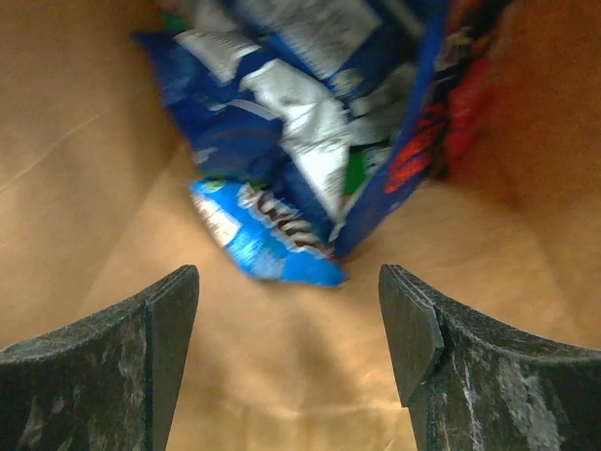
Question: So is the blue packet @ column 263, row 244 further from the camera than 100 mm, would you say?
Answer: Yep

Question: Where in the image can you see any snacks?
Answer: column 283, row 175

